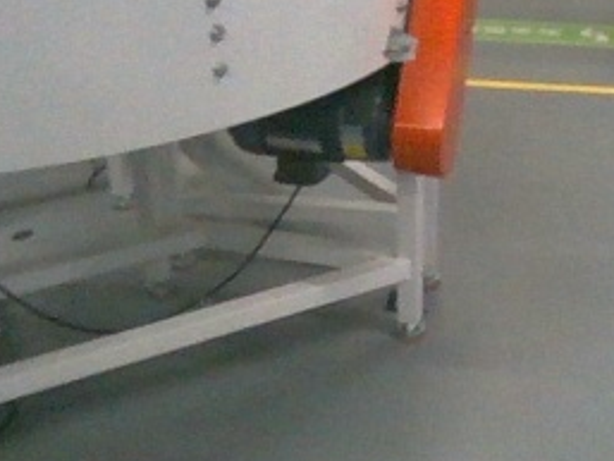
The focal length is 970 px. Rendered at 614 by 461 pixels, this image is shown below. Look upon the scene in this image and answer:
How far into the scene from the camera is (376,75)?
61.76 inches

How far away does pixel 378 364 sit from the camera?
1847 millimetres

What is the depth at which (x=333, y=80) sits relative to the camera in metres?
1.42

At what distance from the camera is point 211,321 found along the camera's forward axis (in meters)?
1.69

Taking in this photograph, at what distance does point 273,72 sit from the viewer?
1.33m

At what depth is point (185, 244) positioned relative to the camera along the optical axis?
1.98m

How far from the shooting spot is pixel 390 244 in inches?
77.59
